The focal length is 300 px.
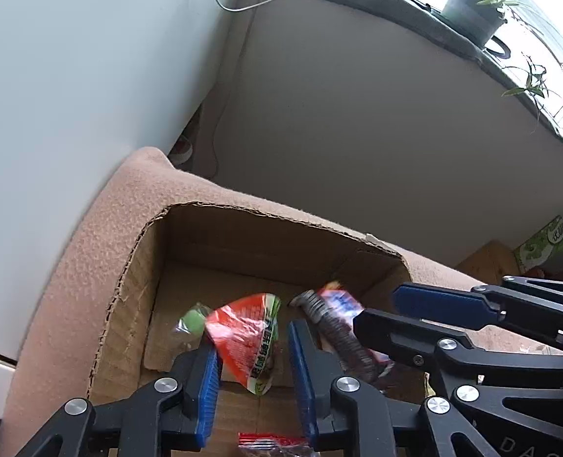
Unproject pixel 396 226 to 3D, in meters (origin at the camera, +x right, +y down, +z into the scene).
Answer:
(0.356, -0.009, 0.885)

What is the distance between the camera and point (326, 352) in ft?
0.30

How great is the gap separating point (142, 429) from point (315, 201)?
818 millimetres

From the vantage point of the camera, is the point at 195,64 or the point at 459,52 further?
the point at 459,52

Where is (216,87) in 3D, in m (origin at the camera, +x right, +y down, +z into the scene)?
(-0.139, -0.318, 0.610)

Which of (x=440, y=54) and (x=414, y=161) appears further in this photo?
(x=414, y=161)

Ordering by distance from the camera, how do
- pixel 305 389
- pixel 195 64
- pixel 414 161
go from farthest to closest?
1. pixel 414 161
2. pixel 195 64
3. pixel 305 389

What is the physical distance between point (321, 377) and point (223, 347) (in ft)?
0.12

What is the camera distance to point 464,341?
0.09 metres

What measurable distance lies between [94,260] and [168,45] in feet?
0.78

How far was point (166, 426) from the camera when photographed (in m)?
0.06

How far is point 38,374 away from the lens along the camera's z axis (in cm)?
12.8

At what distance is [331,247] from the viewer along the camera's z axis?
19.2 centimetres

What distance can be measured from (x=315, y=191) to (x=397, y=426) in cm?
77.7

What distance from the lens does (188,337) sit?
17.3 centimetres

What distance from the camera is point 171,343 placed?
0.551 feet

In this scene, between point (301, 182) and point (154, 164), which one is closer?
point (154, 164)

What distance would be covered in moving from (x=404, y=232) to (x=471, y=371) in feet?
2.93

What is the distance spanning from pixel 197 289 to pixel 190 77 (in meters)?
0.35

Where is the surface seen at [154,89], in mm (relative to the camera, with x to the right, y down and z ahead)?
(-135, -155, 285)

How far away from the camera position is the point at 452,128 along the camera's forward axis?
0.59 m

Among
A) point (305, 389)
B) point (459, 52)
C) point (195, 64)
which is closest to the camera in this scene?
point (305, 389)

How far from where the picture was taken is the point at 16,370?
0.12 m
